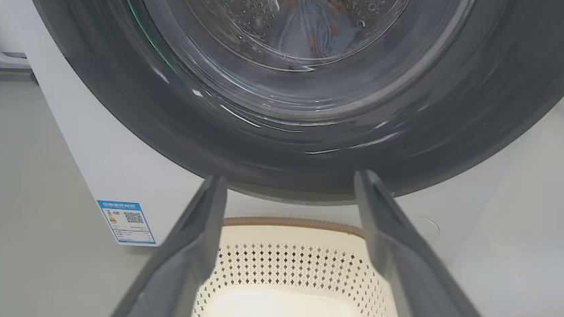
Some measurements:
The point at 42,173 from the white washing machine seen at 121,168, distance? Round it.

16 in.

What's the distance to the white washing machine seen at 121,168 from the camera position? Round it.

18 in.

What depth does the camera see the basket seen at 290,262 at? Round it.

20 in.

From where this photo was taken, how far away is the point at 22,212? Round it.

25 in.

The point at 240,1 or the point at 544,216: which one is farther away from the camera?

The point at 544,216.

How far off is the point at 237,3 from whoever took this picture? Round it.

14 in.

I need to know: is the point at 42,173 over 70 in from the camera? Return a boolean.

False

